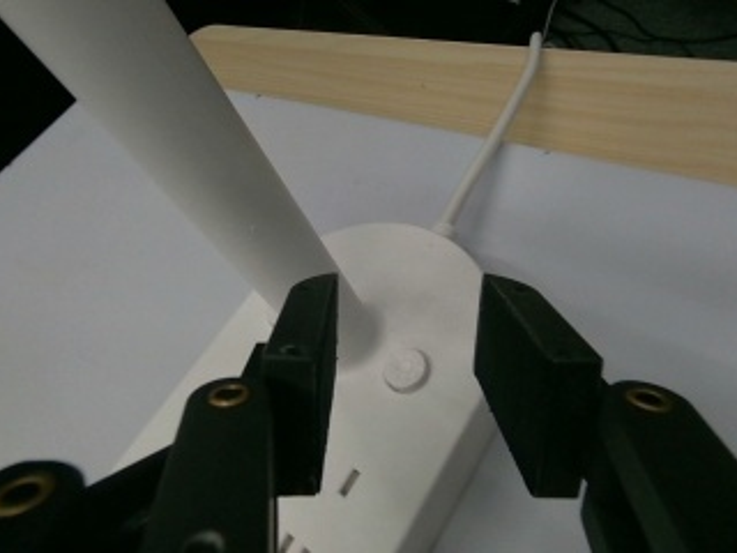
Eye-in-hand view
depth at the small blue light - not in this picture
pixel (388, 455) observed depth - 14.1 cm
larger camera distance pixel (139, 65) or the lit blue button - lit blue button not found
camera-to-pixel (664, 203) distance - 18.9 cm
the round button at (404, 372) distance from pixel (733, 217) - 13.0 cm
